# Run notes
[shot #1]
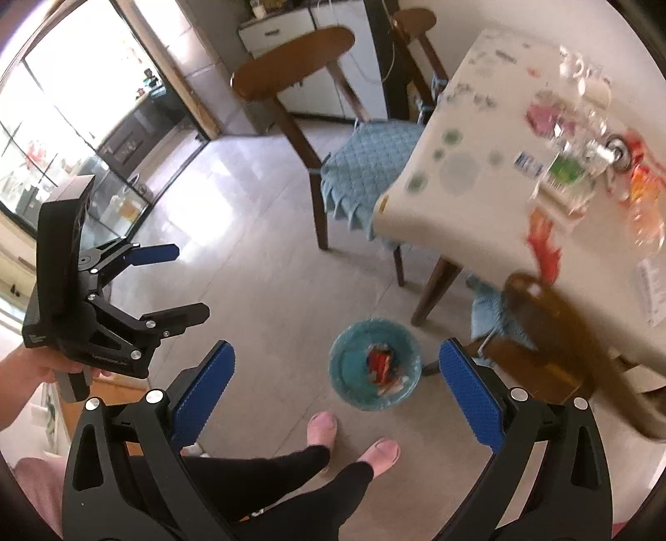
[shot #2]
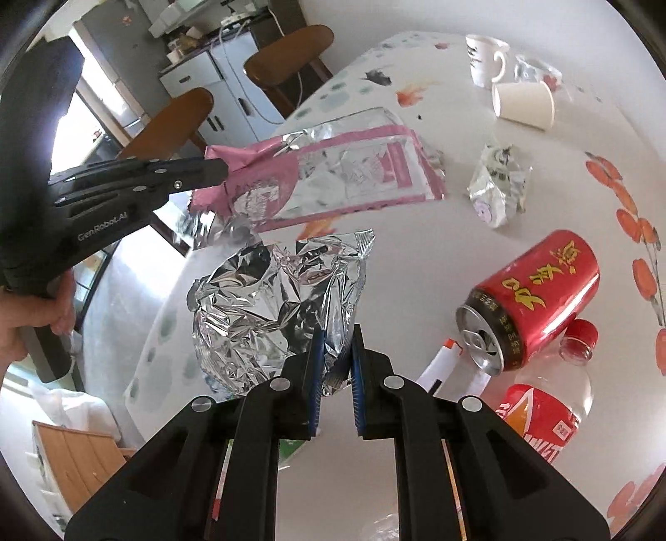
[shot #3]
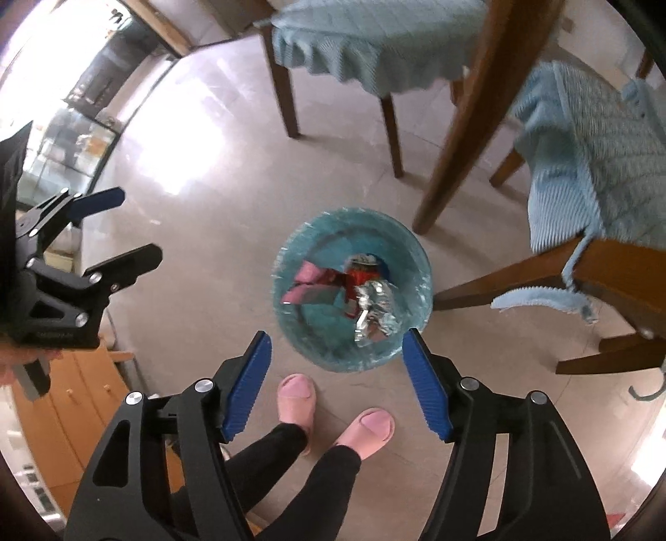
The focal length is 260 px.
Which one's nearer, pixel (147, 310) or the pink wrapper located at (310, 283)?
It's the pink wrapper located at (310, 283).
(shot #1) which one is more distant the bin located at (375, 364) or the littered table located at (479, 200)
The bin is further.
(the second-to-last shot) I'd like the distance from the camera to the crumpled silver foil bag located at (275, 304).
11.3 cm or so.
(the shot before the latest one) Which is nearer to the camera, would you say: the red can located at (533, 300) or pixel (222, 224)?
The red can located at (533, 300).
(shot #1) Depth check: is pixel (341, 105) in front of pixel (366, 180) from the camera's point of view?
nope
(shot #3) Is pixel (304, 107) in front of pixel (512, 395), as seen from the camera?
nope
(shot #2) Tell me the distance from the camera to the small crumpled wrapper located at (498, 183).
Looks like 19.6 cm.
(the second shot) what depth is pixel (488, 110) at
Depth: 28.2 cm.
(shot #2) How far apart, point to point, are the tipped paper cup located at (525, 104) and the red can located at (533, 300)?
Estimated: 31.0 cm.
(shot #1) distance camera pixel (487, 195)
It's roughly 23.7 cm from the lens.
